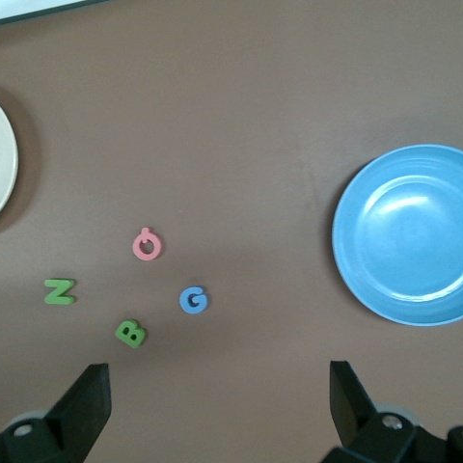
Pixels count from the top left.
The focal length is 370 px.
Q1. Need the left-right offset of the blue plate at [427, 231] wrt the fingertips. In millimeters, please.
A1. 221 millimeters to the right

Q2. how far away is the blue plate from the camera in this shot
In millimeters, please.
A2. 420 millimeters

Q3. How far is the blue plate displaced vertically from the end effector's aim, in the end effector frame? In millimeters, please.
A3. 32 millimeters up

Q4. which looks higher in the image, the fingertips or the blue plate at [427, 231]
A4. the blue plate at [427, 231]

